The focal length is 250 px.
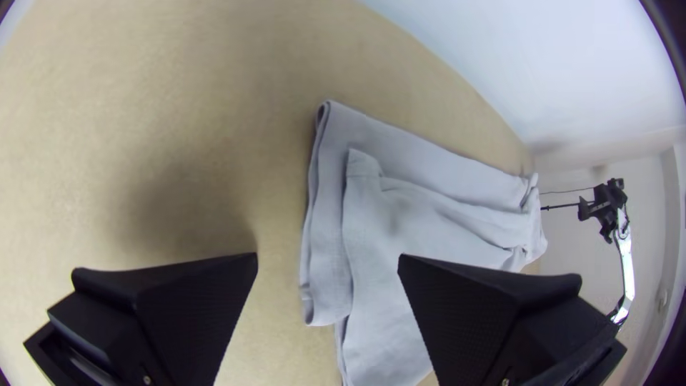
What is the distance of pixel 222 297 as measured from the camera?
7.4 cm

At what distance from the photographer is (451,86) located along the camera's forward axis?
278 mm

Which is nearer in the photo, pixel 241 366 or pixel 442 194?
pixel 241 366

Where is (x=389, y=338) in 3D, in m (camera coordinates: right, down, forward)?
(0.044, 0.100, 0.149)

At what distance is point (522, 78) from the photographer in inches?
12.78

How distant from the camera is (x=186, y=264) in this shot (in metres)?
0.066

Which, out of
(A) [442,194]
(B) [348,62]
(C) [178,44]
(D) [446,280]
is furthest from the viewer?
(A) [442,194]

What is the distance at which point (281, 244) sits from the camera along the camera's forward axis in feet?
0.416

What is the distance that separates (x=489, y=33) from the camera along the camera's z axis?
0.770 ft

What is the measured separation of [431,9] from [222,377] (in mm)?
389

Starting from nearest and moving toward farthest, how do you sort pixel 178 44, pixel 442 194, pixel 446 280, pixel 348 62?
pixel 446 280 < pixel 178 44 < pixel 348 62 < pixel 442 194

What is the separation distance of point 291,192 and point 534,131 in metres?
0.862

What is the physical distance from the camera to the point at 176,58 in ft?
0.326

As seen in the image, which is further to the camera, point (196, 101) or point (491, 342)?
point (196, 101)

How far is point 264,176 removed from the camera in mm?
125

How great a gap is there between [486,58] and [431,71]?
165 millimetres

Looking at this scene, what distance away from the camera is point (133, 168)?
0.286ft

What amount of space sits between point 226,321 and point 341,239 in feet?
0.248

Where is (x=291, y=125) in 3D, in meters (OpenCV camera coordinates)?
(-0.020, -0.040, 0.137)

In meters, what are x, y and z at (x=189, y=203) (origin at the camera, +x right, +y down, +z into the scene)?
(-0.064, 0.004, 0.102)

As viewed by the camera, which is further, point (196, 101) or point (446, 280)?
point (196, 101)

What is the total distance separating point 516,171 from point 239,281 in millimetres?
614

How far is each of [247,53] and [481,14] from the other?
0.295 metres
